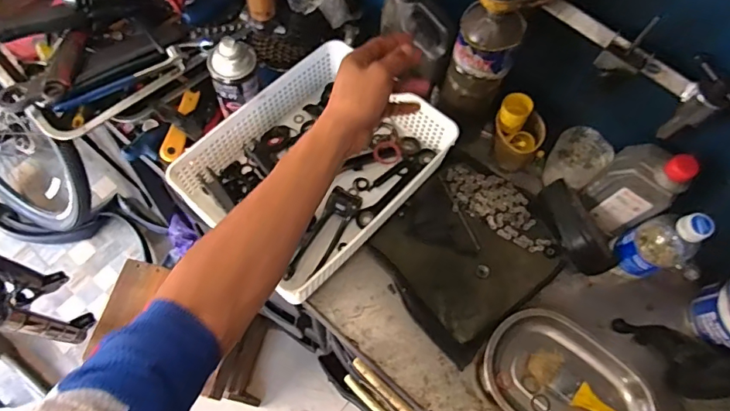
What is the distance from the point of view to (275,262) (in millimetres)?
440

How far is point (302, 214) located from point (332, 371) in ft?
2.179

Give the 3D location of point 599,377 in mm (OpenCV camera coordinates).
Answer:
(305, 225, 635)

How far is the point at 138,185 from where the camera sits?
1.345 metres

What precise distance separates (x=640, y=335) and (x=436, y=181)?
13.66 inches

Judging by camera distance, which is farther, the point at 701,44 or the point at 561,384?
the point at 561,384

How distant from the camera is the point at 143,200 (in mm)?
1413

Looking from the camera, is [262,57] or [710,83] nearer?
[710,83]

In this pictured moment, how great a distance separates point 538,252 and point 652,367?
20.6cm

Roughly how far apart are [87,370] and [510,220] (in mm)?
572

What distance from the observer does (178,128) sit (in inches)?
27.49

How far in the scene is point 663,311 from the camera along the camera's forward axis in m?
0.686

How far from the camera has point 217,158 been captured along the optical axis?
669 millimetres

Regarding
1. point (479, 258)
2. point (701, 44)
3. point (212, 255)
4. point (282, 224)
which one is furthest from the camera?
point (479, 258)

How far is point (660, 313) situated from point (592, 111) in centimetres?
30.0

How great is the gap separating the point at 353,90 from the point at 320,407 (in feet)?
3.711

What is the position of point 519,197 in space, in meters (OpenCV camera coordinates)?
(0.225, -0.011, 0.713)

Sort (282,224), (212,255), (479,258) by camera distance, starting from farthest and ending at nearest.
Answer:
(479,258)
(282,224)
(212,255)

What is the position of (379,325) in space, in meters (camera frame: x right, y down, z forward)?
(0.019, 0.163, 0.646)

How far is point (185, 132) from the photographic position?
69.6 centimetres

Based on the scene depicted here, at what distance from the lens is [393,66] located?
504 mm

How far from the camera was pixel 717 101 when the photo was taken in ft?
1.667
